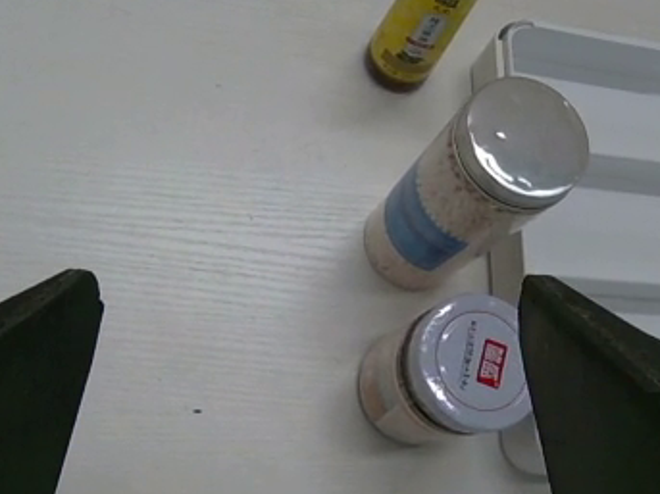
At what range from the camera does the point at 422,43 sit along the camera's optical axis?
1.409 feet

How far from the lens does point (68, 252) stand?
1.315 ft

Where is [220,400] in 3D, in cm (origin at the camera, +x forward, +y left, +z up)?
(39.8, 5.7, -8.0)

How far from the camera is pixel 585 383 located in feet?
0.362

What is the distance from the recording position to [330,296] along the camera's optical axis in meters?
0.430

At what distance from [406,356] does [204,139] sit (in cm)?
18.2

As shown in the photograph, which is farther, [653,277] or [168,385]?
[653,277]

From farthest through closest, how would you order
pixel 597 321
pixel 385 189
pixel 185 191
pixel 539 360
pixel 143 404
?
1. pixel 385 189
2. pixel 185 191
3. pixel 143 404
4. pixel 539 360
5. pixel 597 321

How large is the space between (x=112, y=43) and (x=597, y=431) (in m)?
0.403

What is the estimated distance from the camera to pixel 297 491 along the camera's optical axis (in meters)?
0.394

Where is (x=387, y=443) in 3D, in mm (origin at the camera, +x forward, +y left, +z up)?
(413, -31, -105)

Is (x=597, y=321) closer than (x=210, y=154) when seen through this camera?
Yes

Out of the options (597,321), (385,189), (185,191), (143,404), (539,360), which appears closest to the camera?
(597,321)

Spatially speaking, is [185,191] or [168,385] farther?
[185,191]

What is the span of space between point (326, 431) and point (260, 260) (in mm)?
99

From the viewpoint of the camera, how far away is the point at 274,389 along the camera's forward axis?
16.02 inches

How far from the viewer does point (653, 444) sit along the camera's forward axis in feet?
0.286

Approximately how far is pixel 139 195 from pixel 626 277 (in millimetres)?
302

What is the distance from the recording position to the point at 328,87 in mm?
470

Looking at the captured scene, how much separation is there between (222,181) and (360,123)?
0.096m

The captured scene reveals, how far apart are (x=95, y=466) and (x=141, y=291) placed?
0.296 ft

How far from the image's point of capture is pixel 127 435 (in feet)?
1.254

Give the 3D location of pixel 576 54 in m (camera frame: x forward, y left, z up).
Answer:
(0.491, -0.163, 0.127)
